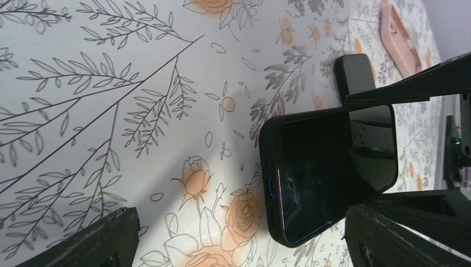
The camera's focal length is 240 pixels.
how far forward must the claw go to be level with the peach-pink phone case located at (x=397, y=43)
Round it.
13 in

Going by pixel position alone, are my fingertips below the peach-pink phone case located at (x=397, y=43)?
yes

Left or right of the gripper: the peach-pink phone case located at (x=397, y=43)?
right

